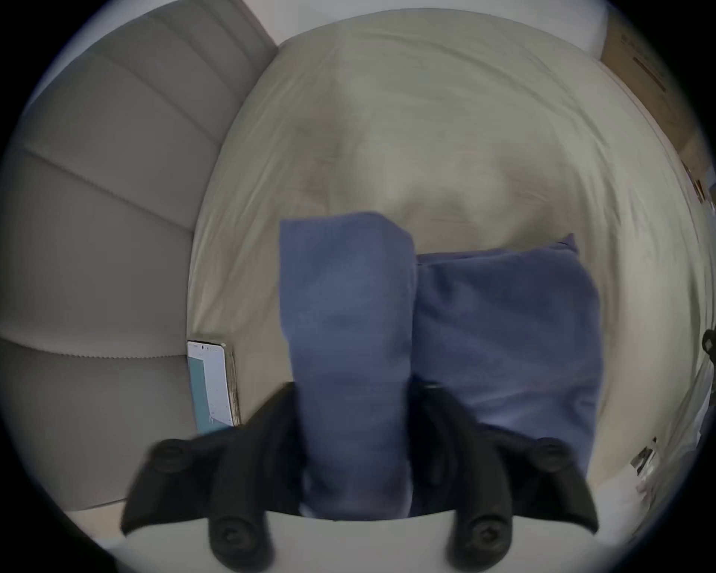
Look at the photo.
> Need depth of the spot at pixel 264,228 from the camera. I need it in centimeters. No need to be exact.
19 cm
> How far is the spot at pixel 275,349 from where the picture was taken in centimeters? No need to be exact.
16 cm
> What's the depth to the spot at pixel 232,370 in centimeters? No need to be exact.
17 cm
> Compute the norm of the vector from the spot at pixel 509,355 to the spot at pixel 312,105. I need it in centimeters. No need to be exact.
35 cm
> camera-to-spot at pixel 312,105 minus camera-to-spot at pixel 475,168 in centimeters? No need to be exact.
7 cm
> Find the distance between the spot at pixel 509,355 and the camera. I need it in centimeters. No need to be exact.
13 cm
